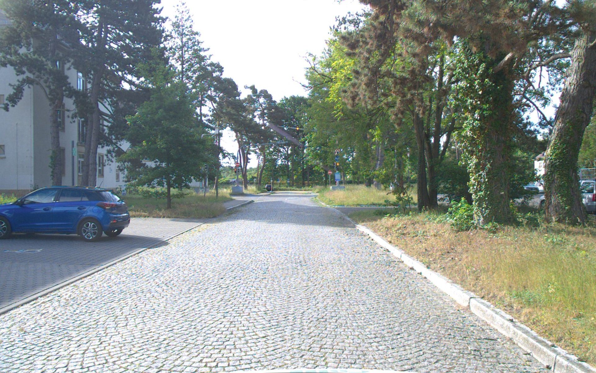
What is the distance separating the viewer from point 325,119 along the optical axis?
2227 cm

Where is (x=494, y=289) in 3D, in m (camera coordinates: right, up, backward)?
(2.50, -1.32, -6.52)

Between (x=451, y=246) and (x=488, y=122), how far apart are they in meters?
3.01

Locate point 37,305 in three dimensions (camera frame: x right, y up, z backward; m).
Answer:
(-3.69, -1.61, -6.97)

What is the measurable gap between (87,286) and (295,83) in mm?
14192

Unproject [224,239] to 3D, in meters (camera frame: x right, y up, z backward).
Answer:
(-2.26, -1.54, -14.47)

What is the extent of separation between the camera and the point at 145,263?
34.8ft

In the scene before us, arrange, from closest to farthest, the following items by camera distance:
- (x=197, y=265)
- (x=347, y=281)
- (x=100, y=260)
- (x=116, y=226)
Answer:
(x=347, y=281) → (x=197, y=265) → (x=100, y=260) → (x=116, y=226)

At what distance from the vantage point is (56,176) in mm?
33621

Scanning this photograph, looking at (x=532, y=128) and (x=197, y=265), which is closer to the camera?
(x=197, y=265)

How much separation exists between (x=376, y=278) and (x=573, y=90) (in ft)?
26.8

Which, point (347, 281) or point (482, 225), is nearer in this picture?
point (347, 281)

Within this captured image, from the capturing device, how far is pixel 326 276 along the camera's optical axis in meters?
8.35

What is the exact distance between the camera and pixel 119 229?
47.6 feet

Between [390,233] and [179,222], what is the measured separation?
1115 centimetres

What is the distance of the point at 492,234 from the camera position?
35.4ft

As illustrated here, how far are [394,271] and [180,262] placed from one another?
4.37 m

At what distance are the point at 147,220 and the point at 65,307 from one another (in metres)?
16.6

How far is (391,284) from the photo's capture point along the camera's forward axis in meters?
7.85

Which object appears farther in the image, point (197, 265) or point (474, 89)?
point (474, 89)

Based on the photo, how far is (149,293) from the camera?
7.43m

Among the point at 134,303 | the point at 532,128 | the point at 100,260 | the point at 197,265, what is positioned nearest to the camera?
the point at 134,303

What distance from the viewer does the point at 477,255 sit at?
8216mm
